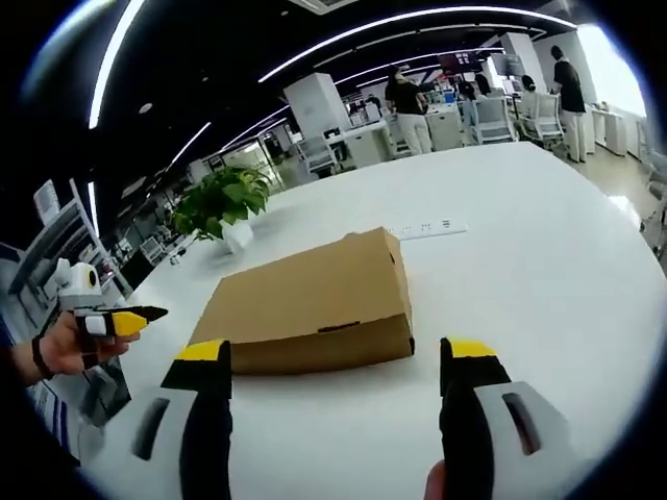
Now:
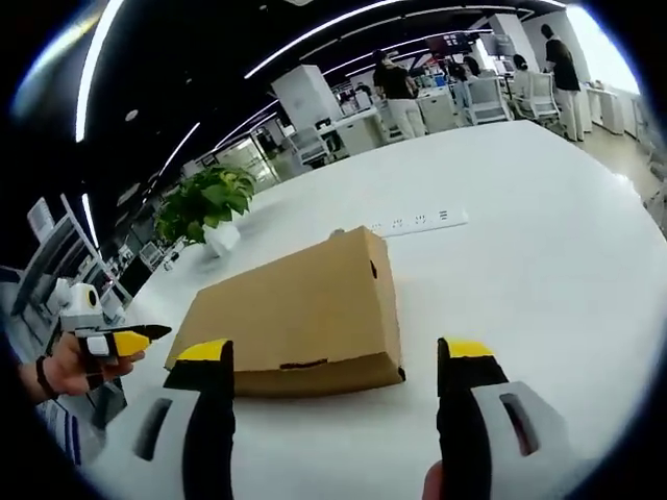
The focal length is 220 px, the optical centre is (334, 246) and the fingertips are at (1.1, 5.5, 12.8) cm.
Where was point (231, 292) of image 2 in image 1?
[254, 281]
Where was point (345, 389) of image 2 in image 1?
[356, 362]
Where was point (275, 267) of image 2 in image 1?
[296, 259]
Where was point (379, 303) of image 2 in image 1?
[398, 284]
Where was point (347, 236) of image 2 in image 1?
[363, 236]
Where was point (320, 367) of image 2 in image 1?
[343, 331]
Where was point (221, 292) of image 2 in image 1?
[244, 280]
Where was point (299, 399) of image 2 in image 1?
[312, 374]
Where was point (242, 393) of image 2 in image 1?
[256, 371]
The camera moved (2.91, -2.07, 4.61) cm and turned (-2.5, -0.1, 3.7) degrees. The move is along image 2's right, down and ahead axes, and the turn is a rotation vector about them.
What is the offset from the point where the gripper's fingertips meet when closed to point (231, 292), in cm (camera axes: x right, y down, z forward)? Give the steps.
In image 1: (254, 281)
Lens distortion: too large to triangulate
Estimated depth ≈ 26.4 cm
Right of the camera ≈ -13.5 cm
Down from the camera ≈ 6.1 cm
Offset = (right, down, depth) - fingertips = (-13.5, 6.1, 26.4) - (1.1, 5.5, 12.8) = (-14.6, 0.6, 13.6) cm
Between the fingers? no
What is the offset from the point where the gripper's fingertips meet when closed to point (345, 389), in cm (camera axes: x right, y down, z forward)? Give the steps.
In image 1: (356, 362)
Lens distortion: too large to triangulate
Estimated depth ≈ 17.6 cm
Right of the camera ≈ 1.0 cm
Down from the camera ≈ 13.5 cm
Offset = (right, down, depth) - fingertips = (1.0, 13.5, 17.6) - (1.1, 5.5, 12.8) = (-0.1, 8.0, 4.8) cm
Between the fingers? no
